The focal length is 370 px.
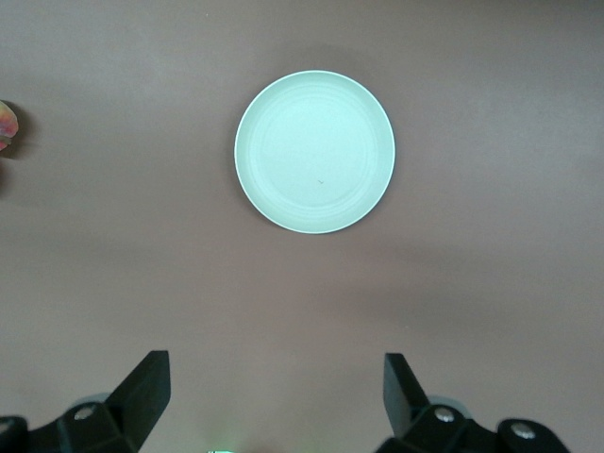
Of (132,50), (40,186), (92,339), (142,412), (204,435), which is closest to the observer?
(142,412)

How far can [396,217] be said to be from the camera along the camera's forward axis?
563 mm

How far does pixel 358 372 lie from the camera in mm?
624

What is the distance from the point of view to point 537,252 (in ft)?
1.905

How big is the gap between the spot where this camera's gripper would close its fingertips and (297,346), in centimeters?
46.8

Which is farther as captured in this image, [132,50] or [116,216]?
[116,216]

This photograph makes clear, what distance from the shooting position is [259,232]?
565 millimetres

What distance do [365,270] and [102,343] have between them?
45.1cm

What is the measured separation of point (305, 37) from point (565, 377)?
70.8cm

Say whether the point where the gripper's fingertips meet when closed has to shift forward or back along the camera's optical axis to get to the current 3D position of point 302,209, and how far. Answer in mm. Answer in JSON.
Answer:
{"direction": "forward", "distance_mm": 384}

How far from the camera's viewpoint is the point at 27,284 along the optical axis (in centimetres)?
57.7

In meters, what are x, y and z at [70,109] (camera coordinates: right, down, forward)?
(-0.335, -0.170, 0.518)

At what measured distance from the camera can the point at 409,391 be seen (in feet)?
0.384

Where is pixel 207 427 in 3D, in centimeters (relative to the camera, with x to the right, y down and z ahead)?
(-17.3, 35.4, 64.4)

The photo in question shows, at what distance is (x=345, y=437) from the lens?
0.655m

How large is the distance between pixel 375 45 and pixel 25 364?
753 millimetres

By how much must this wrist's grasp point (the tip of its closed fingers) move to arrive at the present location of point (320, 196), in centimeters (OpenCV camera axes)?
(3.5, -10.6, 38.2)

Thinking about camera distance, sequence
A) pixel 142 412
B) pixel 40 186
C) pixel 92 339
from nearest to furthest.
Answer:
pixel 142 412 → pixel 40 186 → pixel 92 339

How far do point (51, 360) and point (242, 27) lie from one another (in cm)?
61.2

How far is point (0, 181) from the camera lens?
1.770ft

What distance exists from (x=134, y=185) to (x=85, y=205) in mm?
83

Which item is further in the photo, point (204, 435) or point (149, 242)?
point (204, 435)

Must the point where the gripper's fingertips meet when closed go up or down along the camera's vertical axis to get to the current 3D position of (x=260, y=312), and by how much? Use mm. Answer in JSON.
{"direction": "down", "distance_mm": 79}

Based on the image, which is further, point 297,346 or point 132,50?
point 297,346

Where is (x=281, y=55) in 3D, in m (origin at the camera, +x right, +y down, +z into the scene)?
(-0.032, -0.241, 0.507)

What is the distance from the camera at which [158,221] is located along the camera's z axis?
0.557 metres

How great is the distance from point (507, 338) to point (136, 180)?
65.2cm
